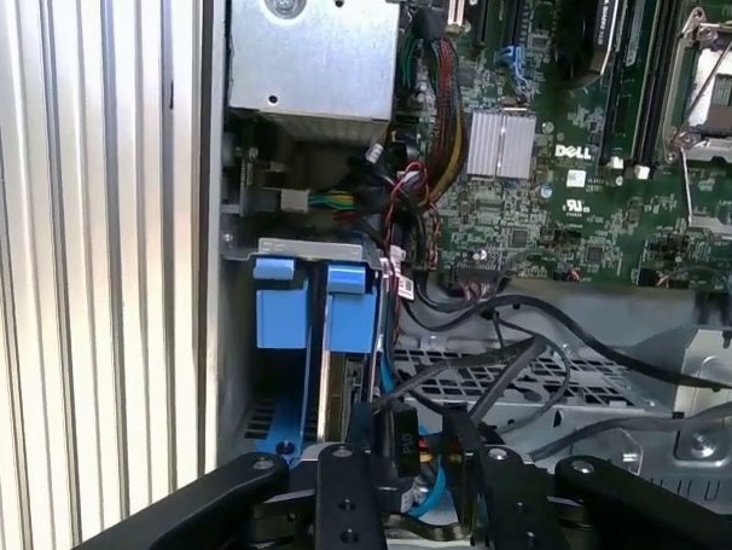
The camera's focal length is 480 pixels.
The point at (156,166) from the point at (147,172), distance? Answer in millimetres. 8
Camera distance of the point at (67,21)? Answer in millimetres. 322
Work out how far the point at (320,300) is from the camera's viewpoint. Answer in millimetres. 220
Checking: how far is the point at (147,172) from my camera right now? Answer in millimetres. 345
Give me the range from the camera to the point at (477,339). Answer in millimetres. 368
